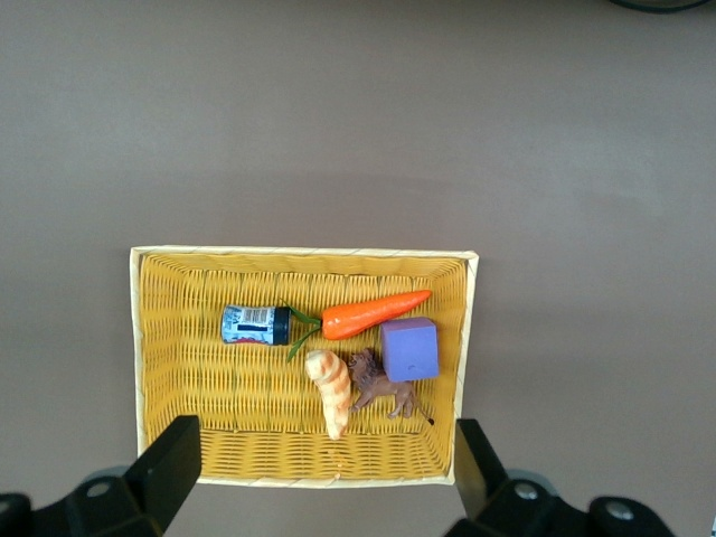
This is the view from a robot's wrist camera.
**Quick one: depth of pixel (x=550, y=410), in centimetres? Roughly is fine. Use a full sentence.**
Relative to the camera, pixel (x=550, y=410) sits at a depth of 59 centimetres.

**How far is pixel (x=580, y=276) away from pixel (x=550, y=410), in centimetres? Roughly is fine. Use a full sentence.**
In the real scene, pixel (x=580, y=276) and pixel (x=550, y=410) are separated by 19 centimetres, point to point.

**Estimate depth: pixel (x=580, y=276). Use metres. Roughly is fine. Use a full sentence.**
Pixel (x=580, y=276) lies at roughly 0.56 metres from the camera.

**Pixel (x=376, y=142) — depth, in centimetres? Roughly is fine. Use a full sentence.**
From the viewpoint of this photo, pixel (x=376, y=142) is 53 centimetres away.

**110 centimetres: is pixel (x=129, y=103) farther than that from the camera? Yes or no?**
No

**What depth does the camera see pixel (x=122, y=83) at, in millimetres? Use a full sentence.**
The camera sees pixel (x=122, y=83) at a depth of 502 millimetres.

